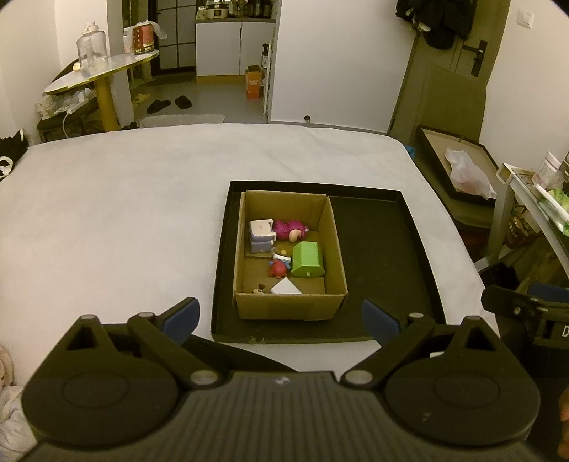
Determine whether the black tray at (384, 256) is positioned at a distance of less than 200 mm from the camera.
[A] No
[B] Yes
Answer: A
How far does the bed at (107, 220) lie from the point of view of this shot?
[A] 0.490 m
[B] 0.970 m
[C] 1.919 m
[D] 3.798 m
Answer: A
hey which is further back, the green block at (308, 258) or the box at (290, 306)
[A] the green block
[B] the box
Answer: A
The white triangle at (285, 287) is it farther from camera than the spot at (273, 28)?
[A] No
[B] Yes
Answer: A
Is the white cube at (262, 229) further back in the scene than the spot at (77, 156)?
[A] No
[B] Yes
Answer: A
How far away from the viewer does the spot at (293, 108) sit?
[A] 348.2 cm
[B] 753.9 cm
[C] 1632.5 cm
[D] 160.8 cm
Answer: D
